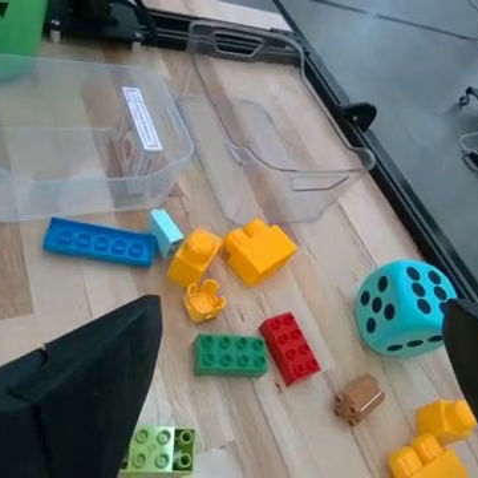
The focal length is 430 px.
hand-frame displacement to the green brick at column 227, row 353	left 4.3 centimeters; down 17.2 centimeters; forward 22.7 centimeters
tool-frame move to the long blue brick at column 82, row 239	left 18.1 centimeters; down 8.5 centimeters; forward 28.2 centimeters
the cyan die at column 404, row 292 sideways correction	right 13.1 centimeters
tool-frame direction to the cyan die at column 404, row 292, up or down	down
